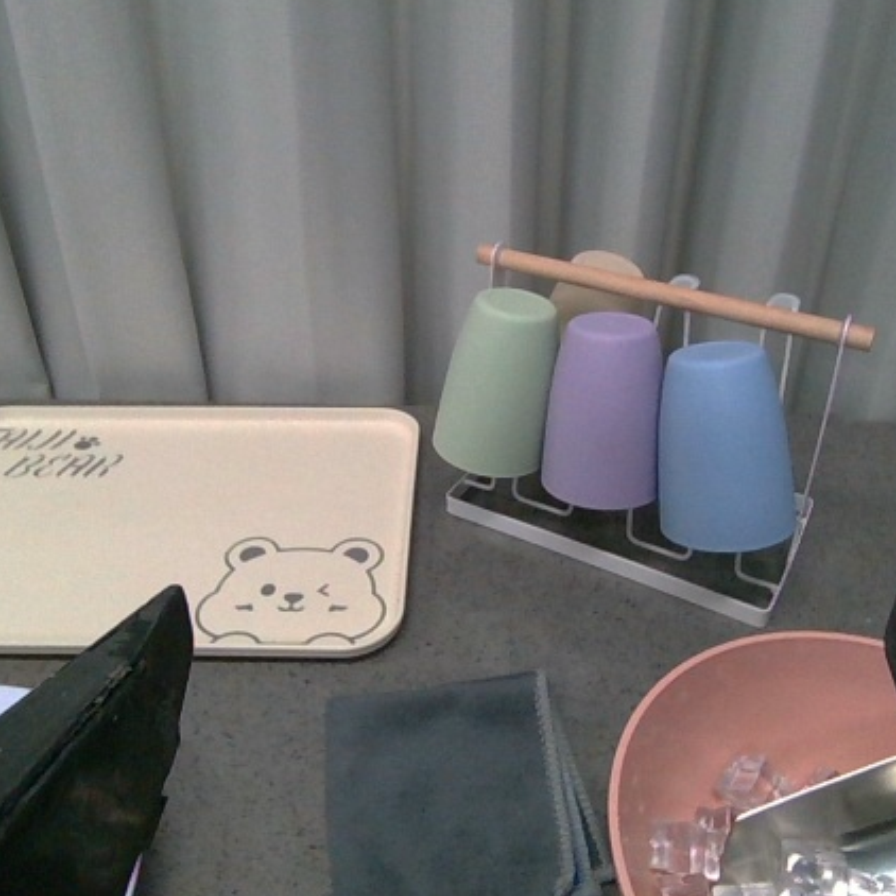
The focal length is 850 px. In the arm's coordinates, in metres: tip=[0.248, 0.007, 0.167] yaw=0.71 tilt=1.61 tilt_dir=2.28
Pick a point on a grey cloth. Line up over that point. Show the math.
Grey cloth: at (459, 788)
Going straight down, the gripper lands: below the picture
Error right in the picture ≈ -0.011 m
Error up in the picture ≈ 0.198 m
Picture right, in the arm's axes = (cos(yaw), sin(yaw)) = (cos(0.71), sin(0.71)) = (0.758, 0.652)
Picture up, in the arm's axes = (-sin(yaw), cos(yaw)) = (-0.652, 0.758)
Move = error right × picture right + error up × picture up = -0.011 × (0.758, 0.652) + 0.198 × (-0.652, 0.758) = (-0.137, 0.143) m
Target = tip + move = (0.248, 0.007) + (-0.137, 0.143) = (0.111, 0.150) m
Distance to move = √((-0.137)² + 0.143²) = 0.198 m
Lined up before the move (within 0.02 m)? 0.198 ≥ 0.02, so no
